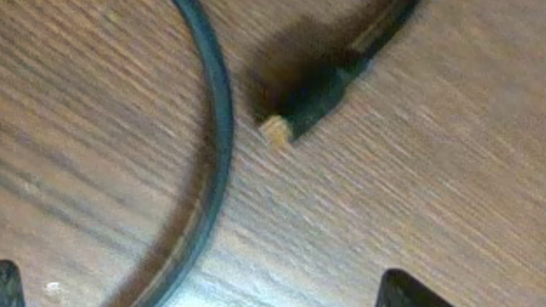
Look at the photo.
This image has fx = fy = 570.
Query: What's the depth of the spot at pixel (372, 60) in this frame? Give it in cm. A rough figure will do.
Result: 16 centimetres
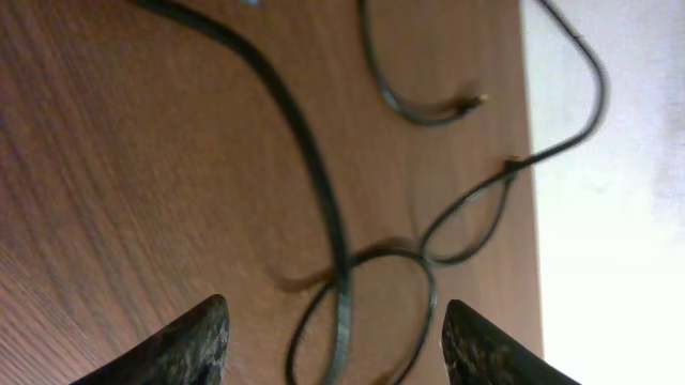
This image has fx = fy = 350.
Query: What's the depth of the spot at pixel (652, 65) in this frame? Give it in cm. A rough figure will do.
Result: 30 centimetres
